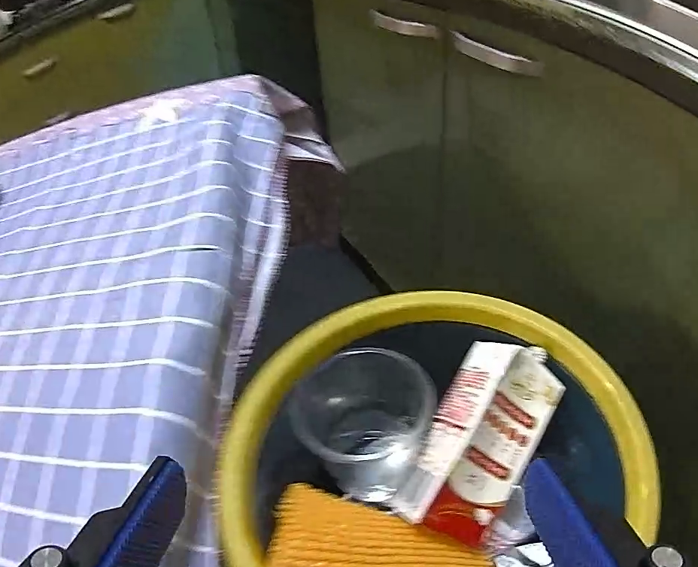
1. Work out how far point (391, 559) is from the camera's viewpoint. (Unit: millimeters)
202 mm
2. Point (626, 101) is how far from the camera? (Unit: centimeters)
35.5 cm
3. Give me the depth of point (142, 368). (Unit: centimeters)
21.1 cm
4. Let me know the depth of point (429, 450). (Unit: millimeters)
240 mm
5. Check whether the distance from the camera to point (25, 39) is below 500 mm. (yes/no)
no
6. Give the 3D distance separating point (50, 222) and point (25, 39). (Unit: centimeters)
144.6 cm
